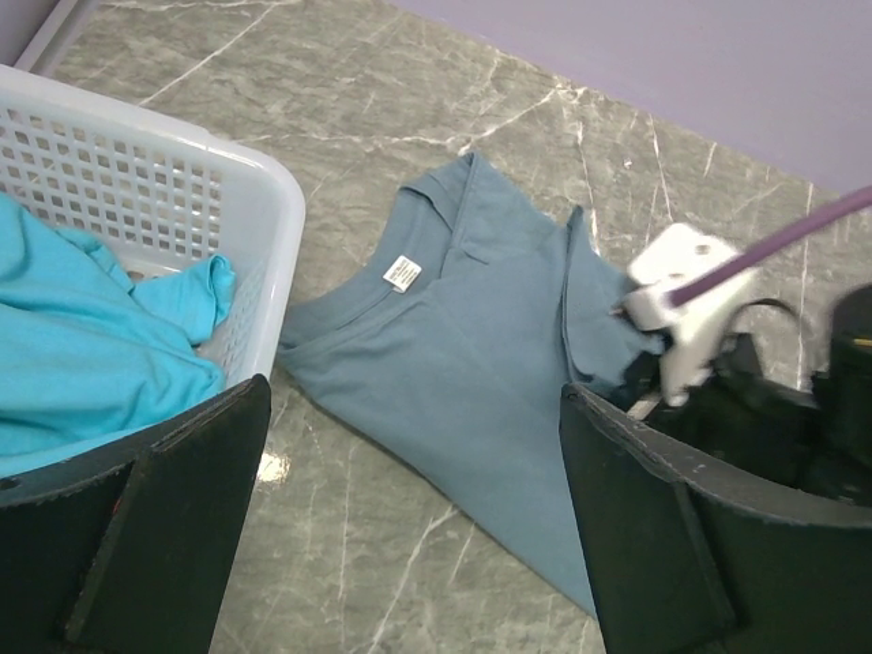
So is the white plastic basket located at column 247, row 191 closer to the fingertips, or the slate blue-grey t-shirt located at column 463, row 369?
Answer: I'd say the white plastic basket.
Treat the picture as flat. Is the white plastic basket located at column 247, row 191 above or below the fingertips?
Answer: The white plastic basket located at column 247, row 191 appears above the fingertips in the picture.
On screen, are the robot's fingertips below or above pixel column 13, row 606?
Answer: The robot's fingertips appear above pixel column 13, row 606 in the picture.
